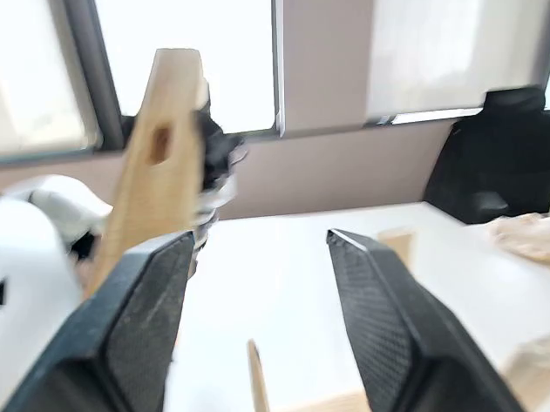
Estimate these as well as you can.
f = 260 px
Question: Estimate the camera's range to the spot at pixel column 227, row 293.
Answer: 56.6 centimetres

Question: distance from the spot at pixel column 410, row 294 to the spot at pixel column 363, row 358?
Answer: 2.6 centimetres

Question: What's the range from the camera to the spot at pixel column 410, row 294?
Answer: 6.0 centimetres

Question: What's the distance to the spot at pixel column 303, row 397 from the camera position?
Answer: 34.7 centimetres

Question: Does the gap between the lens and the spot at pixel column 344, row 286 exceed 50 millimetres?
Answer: yes

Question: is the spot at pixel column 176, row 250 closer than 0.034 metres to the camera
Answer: no

